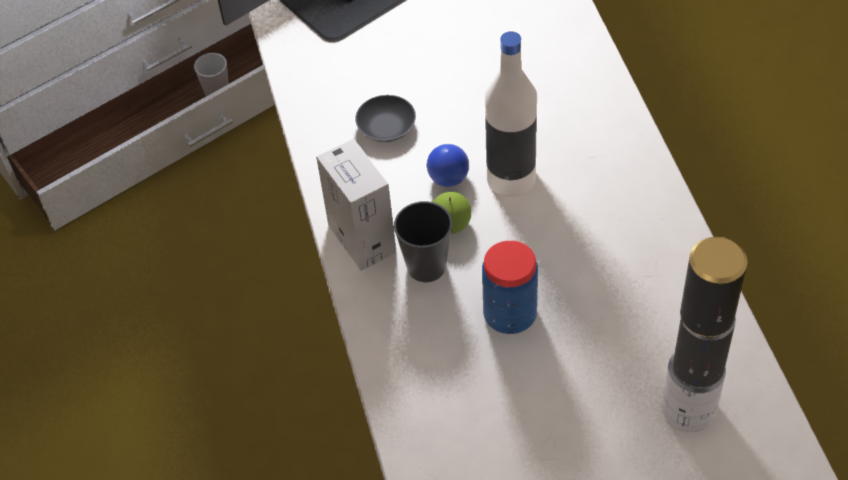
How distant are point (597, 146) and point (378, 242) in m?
0.398

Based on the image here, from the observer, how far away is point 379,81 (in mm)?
2282

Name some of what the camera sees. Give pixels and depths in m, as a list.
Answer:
- bottle [511,123]: 1.989 m
- box [357,203]: 1.934 m

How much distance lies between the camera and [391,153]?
218.8 centimetres

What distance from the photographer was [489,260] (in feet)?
6.213

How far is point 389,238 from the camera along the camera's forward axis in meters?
2.036

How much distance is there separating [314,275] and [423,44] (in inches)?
27.99

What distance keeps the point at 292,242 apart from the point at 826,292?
1095 millimetres

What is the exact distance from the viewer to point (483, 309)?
6.484ft

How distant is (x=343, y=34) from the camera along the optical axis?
2.337 m

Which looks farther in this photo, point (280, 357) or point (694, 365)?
point (280, 357)

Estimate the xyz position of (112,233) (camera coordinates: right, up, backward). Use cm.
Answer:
(-66.4, 1.4, -296.3)

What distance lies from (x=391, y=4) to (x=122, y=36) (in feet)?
2.537

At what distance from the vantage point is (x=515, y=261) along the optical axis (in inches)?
74.43

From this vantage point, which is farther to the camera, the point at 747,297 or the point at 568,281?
the point at 747,297

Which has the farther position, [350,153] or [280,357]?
[280,357]

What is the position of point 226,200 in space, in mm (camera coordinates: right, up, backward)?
(-426, 85, -3001)

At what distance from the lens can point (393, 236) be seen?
2038 mm
